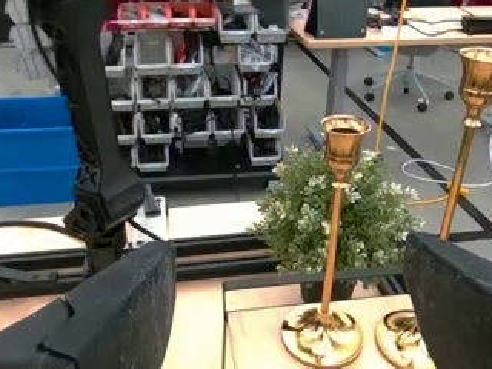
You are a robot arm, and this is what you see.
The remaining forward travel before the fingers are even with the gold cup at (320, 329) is 0.241 m.
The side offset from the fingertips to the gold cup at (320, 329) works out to 0.054 m right.
